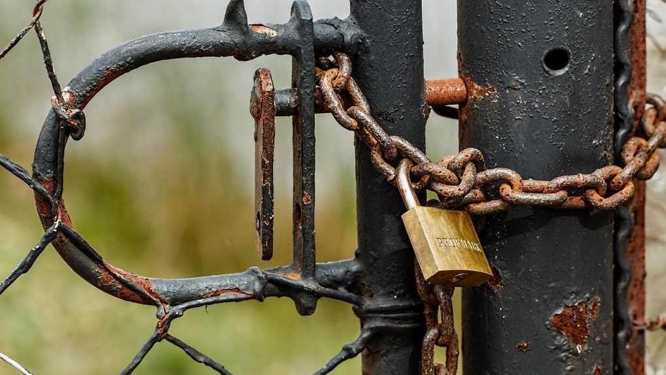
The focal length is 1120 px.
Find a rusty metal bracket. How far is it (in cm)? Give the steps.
Pixel: (264, 160)
Edge pixels: (263, 68), (264, 260)
Span in the image = √((264 − 263)² + (260 − 68)²) = 192 px
Actual span ≈ 10.0 cm
Distance = focal length × actual span ÷ span in the image = 1120 × 10.0 ÷ 192 = 58.3 cm
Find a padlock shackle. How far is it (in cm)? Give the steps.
Pixel: (405, 183)
Edge pixels: (401, 160), (410, 209)
Span in the image = √((410 − 401)² + (209 − 160)²) = 50 px
Actual span ≈ 2.6 cm
Distance = focal length × actual span ÷ span in the image = 1120 × 2.6 ÷ 50 = 58.2 cm
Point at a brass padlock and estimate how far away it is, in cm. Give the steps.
Pixel: (442, 240)
Edge pixels: (396, 172), (475, 285)
Span in the image = √((475 − 396)² + (285 − 172)²) = 138 px
Actual span ≈ 7.2 cm
Distance = focal length × actual span ÷ span in the image = 1120 × 7.2 ÷ 138 = 58.4 cm
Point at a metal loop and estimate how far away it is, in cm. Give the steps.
Pixel: (532, 196)
Edge pixels: (499, 194), (565, 200)
Span in the image = √((565 − 499)² + (200 − 194)²) = 66 px
Actual span ≈ 3.4 cm
Distance = focal length × actual span ÷ span in the image = 1120 × 3.4 ÷ 66 = 57.7 cm
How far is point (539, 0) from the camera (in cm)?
59.2
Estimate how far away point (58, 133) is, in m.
0.543
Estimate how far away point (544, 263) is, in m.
0.610
